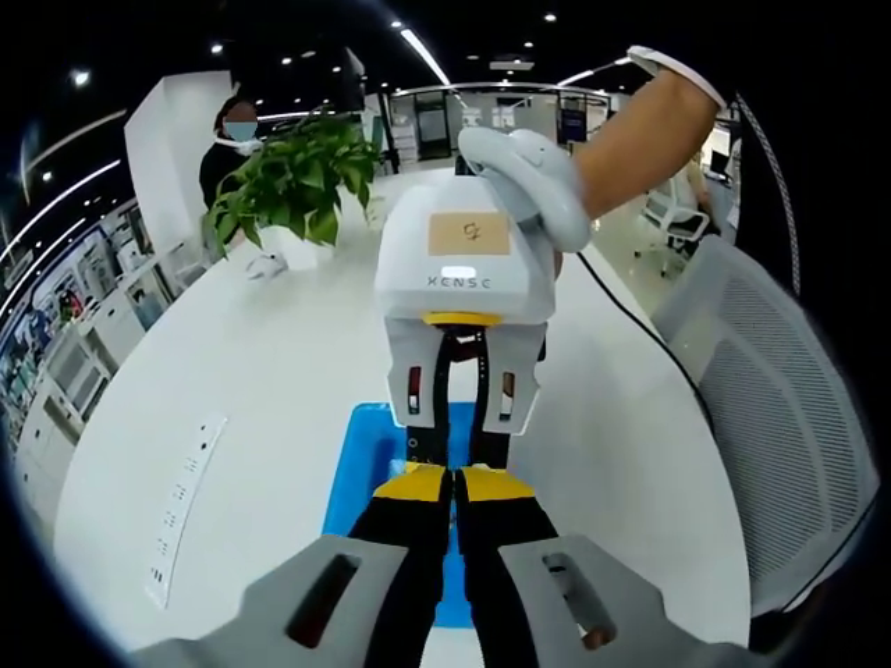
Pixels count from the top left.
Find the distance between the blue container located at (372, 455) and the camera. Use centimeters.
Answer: Depth: 24.0 centimeters.
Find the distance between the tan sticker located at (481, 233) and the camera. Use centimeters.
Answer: Depth: 8.8 centimeters.
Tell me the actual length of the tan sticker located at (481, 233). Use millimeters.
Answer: 25 millimeters, roughly.
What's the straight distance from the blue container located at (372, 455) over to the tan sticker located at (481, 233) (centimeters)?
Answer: It's about 22.0 centimeters.
